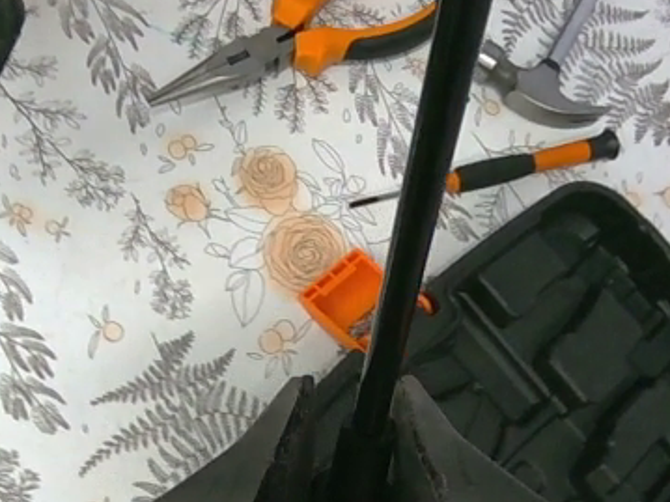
Which is nearer in depth, the spot at (402, 262) or the spot at (572, 118)? Reply in plain English.
Answer:
I'd say the spot at (402, 262).
20 centimeters: is the spot at (592, 428) farther than that from the camera? Reply YES or NO.
Answer:
YES
Which has more distance from the camera: the spot at (342, 180) or the spot at (665, 4)? Reply in plain English.
Answer:
It's the spot at (665, 4).
